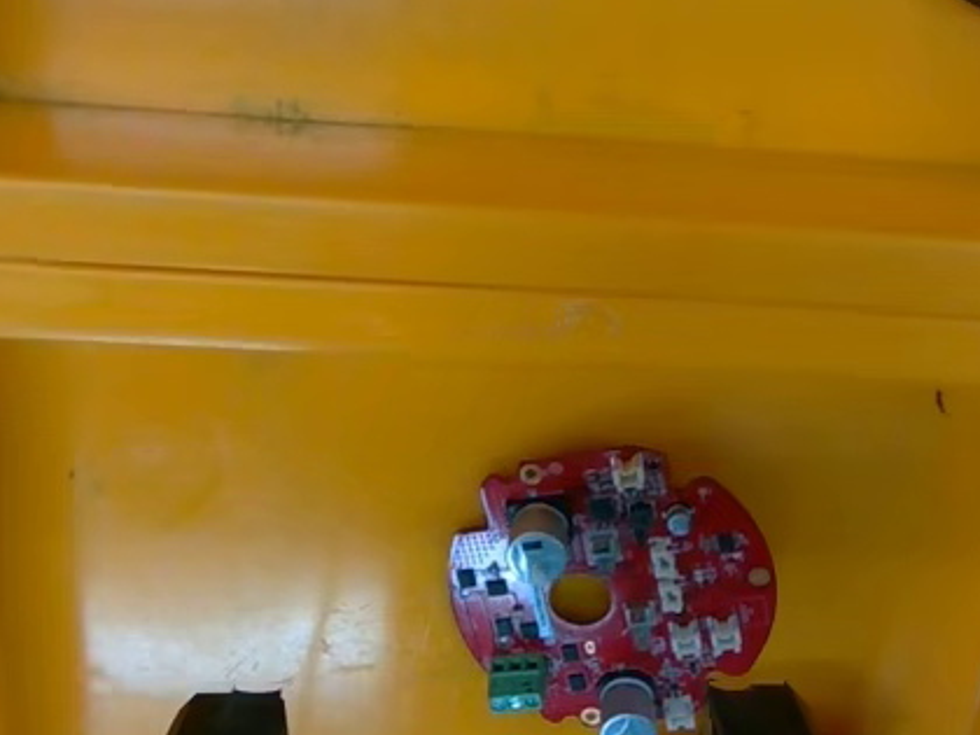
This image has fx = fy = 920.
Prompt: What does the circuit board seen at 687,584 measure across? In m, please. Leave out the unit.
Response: 0.092

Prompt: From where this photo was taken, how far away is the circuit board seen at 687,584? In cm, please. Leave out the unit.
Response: 25.5

